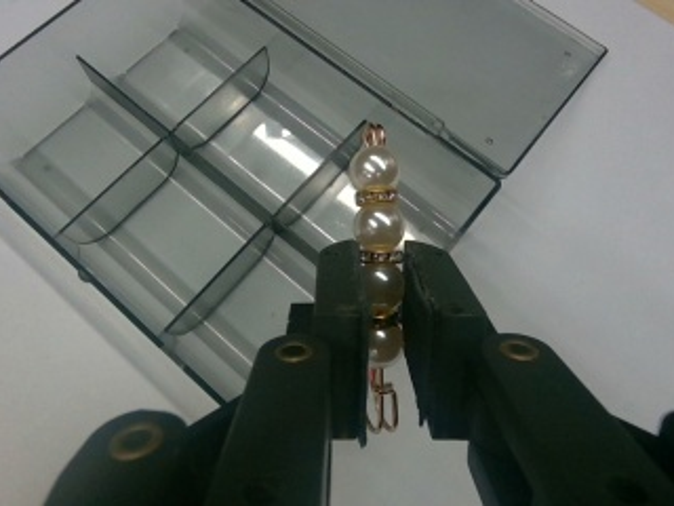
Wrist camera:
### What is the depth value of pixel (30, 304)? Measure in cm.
19.6

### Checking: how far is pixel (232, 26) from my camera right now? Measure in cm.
23.1

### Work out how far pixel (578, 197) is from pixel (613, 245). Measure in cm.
2.7

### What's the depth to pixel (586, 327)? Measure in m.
0.195

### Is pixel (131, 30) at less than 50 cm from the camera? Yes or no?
yes

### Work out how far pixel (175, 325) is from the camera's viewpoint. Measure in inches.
7.2

